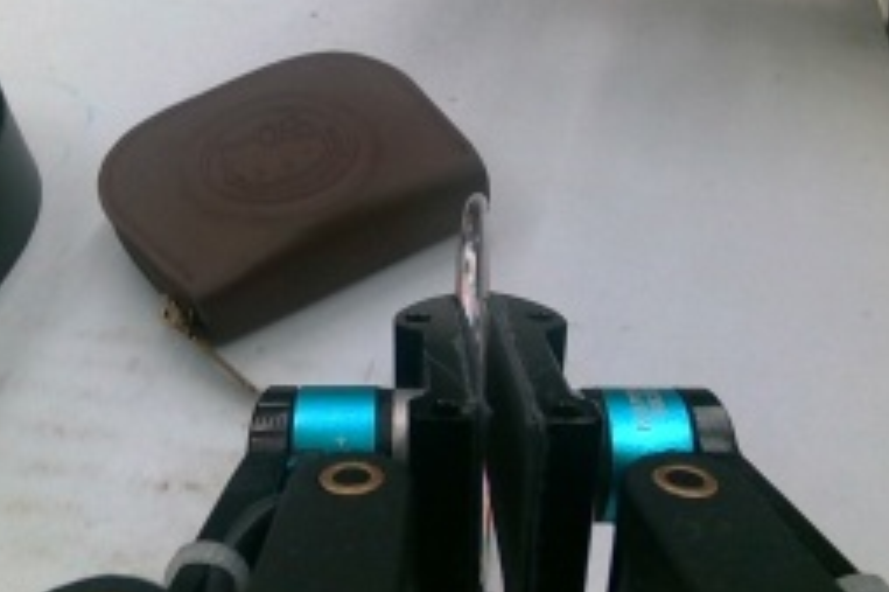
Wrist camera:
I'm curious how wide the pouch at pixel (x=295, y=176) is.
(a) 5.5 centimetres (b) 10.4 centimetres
(b)

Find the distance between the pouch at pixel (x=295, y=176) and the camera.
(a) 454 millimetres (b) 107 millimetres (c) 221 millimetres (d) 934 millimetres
(c)

